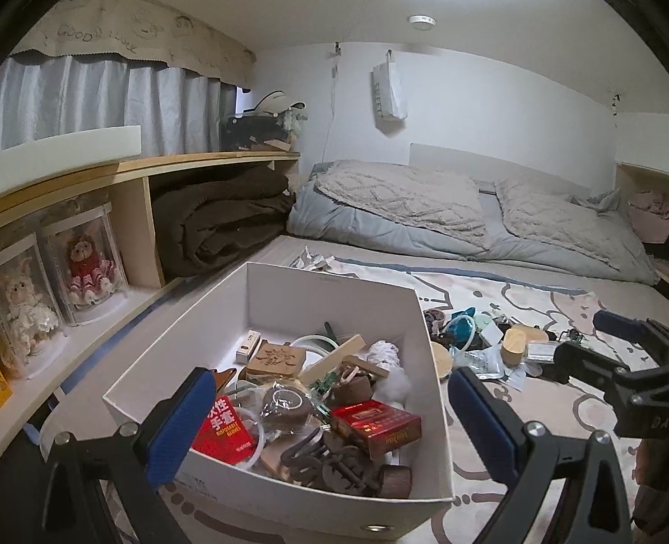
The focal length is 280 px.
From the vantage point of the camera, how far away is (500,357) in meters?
0.378

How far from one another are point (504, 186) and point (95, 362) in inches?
61.03

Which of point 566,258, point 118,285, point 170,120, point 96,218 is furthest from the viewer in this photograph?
point 566,258

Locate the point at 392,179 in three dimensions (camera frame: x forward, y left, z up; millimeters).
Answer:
(1066, -232, 375)

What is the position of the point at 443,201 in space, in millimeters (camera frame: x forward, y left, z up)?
(1007, -425, 281)

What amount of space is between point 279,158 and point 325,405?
1075mm

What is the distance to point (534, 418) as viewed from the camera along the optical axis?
277mm

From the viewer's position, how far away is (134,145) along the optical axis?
12.70 inches

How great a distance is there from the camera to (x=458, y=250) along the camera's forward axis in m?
0.930

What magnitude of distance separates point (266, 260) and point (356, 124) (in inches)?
35.31

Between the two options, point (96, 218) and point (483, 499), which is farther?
point (96, 218)

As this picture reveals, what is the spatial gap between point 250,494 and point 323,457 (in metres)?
0.072

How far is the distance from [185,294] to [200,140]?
782mm

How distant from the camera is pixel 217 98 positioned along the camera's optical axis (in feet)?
3.323

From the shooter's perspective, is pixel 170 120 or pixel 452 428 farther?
pixel 170 120

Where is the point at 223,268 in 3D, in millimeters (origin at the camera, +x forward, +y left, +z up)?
(705, 297, 12)

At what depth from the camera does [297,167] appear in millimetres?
1387

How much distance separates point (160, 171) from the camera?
468 mm

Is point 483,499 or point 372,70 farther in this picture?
point 372,70

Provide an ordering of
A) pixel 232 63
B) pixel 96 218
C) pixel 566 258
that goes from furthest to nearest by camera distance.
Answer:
pixel 232 63, pixel 566 258, pixel 96 218

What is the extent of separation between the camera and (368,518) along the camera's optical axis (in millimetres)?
131

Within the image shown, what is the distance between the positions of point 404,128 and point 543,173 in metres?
0.803

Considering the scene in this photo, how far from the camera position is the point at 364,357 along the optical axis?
1.218ft
